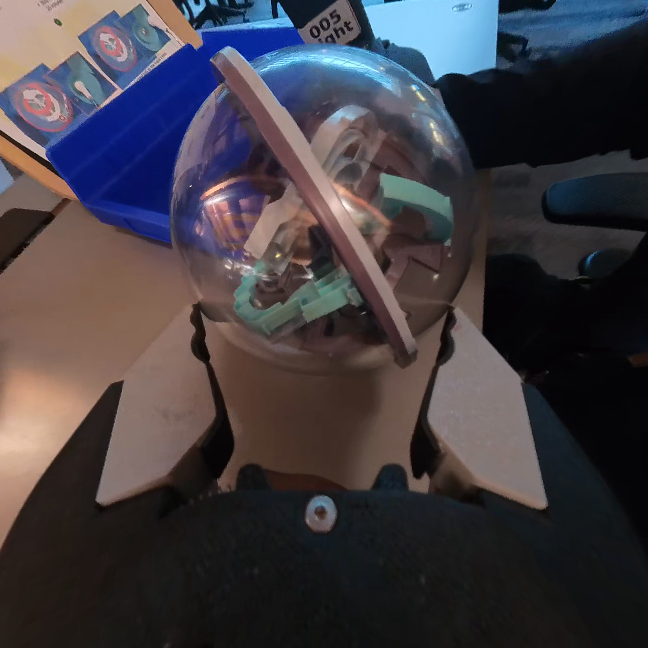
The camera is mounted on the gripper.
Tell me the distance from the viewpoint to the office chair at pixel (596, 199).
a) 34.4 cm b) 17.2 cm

a)

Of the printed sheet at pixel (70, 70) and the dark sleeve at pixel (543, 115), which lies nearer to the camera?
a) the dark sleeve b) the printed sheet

a)

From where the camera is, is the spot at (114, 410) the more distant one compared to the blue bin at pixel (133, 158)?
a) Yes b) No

b)

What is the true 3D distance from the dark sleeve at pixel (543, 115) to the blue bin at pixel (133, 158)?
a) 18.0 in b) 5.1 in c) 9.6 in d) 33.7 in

a)

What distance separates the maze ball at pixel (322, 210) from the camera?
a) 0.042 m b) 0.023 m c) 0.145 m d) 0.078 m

d)

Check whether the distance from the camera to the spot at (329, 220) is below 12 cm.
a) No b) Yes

b)

